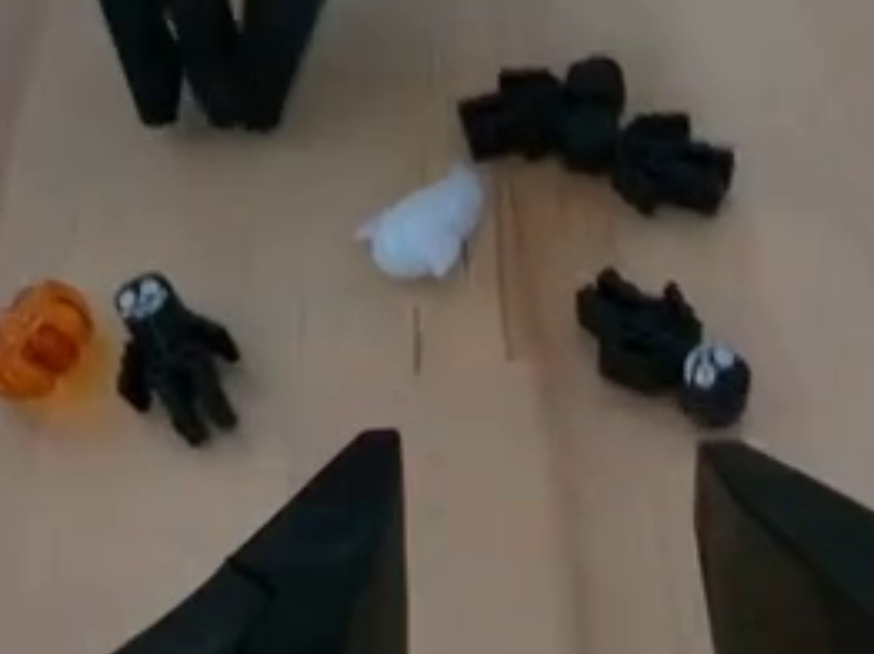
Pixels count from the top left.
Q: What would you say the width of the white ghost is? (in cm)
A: 1.6
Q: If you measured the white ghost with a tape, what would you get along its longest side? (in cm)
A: 2.4
